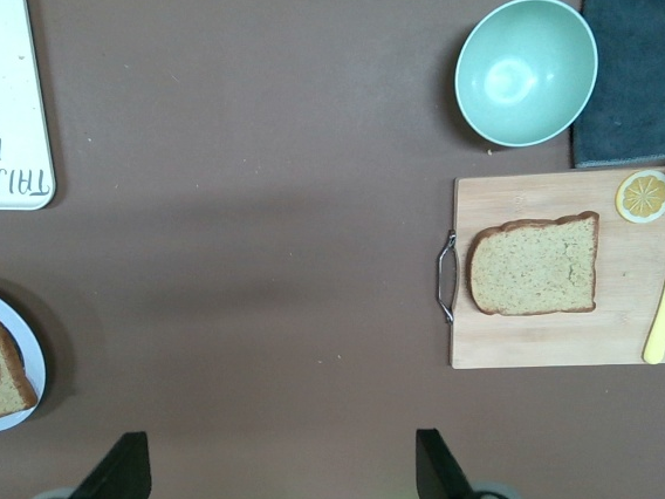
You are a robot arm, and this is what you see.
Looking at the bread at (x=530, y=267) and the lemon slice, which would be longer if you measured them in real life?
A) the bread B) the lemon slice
A) the bread
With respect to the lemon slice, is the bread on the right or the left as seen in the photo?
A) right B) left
B) left
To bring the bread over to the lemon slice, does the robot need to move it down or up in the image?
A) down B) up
B) up
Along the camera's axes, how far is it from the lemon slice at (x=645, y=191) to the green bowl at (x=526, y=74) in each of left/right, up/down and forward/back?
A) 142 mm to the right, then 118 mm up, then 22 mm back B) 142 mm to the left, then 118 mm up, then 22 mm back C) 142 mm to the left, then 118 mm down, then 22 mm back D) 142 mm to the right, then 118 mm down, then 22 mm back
B) 142 mm to the left, then 118 mm up, then 22 mm back
